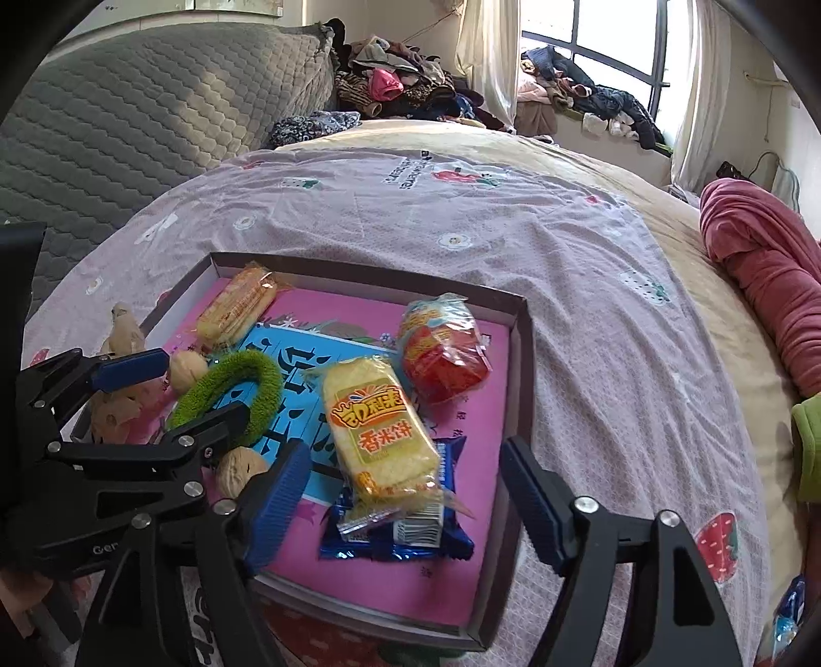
Q1. Say the depth of the red-orange snack.
A1. The camera is 6.4 in from the red-orange snack.

Q2. The red-orange snack — how wide is it in reality?
A2. My estimate is 1.8 in.

